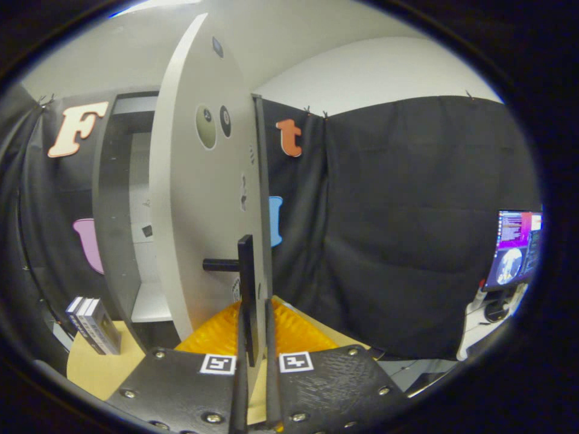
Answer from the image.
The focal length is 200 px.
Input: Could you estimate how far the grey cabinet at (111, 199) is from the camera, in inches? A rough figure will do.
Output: 13 inches
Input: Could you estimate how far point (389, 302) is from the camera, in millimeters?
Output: 1021 millimeters
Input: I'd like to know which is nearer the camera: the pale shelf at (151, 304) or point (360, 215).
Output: The pale shelf at (151, 304)
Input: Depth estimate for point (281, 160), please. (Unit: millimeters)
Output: 1201 millimeters
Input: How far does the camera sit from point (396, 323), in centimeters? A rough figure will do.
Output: 95 centimeters
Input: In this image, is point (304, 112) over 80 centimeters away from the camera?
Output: Yes
